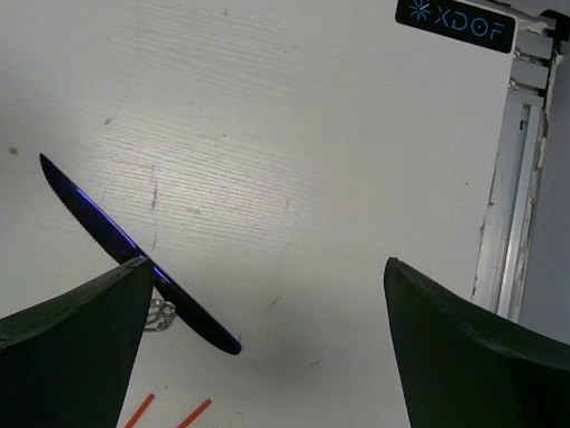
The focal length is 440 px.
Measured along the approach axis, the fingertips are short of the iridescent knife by 0.13 m.
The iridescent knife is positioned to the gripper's left.
